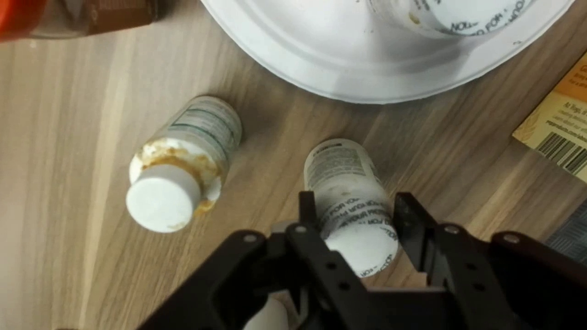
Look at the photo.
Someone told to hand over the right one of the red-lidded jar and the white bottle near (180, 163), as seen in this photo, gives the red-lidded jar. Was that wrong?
yes
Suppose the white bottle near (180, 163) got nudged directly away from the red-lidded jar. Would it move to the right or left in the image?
right
